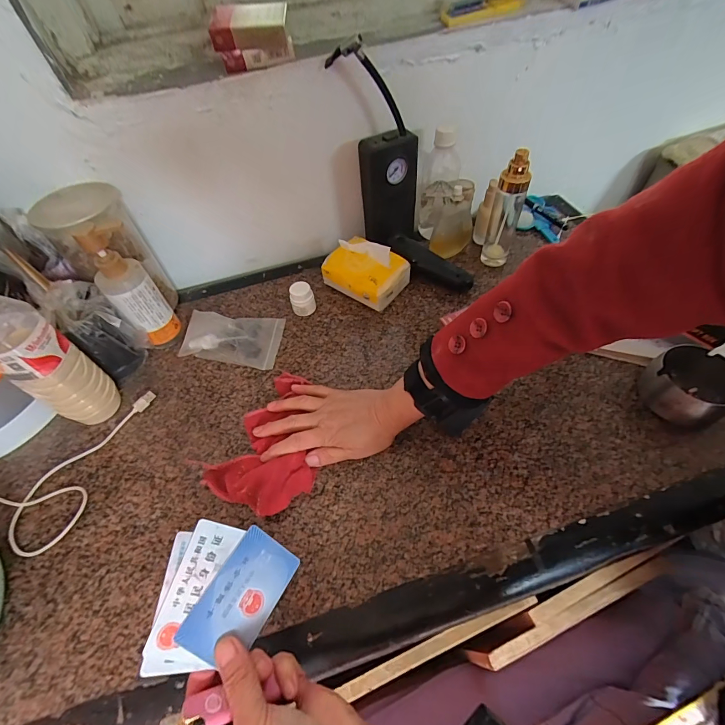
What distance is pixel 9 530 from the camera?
1.340 feet

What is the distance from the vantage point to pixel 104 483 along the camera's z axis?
0.44 metres

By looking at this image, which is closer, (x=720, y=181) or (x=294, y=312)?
(x=720, y=181)

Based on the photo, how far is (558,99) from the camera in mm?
630

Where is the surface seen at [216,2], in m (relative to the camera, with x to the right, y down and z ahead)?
(-0.194, -0.477, 0.483)

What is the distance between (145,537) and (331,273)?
42.0 cm

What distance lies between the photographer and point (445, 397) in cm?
37.6

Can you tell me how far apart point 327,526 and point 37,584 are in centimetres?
30.2

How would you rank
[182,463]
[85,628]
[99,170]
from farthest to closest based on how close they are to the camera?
[99,170], [182,463], [85,628]

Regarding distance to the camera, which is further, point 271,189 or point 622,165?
point 622,165

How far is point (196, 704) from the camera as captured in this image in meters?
0.24

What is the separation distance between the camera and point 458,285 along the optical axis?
565mm

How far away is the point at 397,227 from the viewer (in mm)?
662

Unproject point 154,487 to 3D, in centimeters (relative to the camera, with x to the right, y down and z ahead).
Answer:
(-24.5, 14.7, 42.9)

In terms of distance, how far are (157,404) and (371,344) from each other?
0.31m

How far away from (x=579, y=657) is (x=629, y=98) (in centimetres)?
94.1

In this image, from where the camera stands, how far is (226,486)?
1.360 feet

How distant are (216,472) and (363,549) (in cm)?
18.9

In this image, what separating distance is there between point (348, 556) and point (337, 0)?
710mm

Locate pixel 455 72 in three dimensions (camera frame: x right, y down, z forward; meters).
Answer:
(0.138, -0.429, 0.539)

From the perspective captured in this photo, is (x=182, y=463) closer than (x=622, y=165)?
Yes

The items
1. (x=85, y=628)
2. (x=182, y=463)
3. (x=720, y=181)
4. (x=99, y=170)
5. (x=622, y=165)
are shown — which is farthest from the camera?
(x=622, y=165)

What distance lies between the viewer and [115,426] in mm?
481
